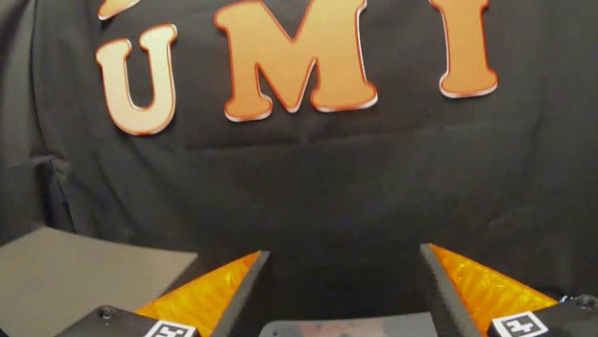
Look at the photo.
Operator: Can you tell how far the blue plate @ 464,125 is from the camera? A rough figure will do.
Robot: This photo doesn't show any blue plate.
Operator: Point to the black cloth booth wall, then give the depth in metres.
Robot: 345,173, 0.76 m
